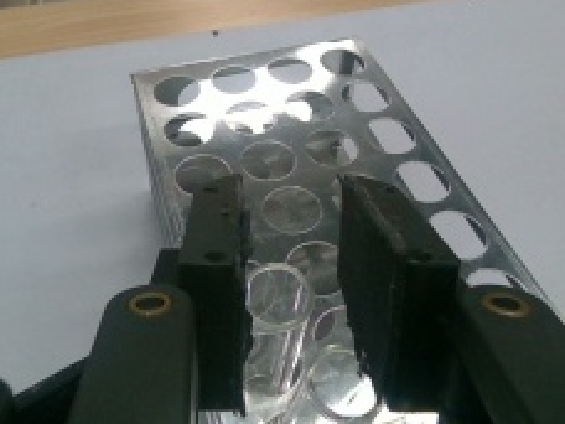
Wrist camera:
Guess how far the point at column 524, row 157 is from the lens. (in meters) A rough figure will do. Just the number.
0.31
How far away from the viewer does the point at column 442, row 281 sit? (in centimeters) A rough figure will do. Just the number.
8
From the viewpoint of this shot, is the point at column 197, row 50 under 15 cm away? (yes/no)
No.
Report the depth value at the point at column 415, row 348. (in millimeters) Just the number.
83
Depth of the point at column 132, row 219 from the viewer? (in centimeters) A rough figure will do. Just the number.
26
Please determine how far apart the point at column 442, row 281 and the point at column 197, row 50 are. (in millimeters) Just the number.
305
